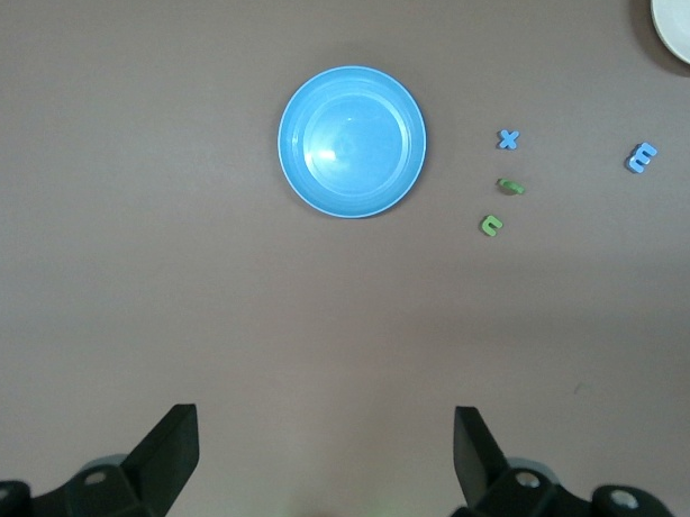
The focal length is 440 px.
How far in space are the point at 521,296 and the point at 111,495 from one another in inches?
24.06

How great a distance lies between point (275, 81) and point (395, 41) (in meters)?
0.171

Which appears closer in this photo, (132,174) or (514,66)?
(514,66)

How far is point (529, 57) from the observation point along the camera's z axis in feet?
1.913

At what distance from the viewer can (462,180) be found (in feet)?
1.998

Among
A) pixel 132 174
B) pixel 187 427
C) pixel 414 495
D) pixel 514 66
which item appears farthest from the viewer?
pixel 414 495

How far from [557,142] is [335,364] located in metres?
0.448

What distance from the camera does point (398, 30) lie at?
58.8cm

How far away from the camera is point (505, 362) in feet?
2.095

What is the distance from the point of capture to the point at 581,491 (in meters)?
0.657

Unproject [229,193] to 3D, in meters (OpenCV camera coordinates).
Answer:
(-0.165, -0.092, 0.629)

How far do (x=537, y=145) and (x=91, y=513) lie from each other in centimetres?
63.5

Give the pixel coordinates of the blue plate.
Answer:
(351, 143)

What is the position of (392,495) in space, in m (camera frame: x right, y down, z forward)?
(0.075, 0.374, 0.676)

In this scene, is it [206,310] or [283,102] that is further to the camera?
[206,310]

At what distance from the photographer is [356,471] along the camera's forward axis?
0.675 metres

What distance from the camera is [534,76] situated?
58.6 cm

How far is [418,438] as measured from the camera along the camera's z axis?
0.662 m
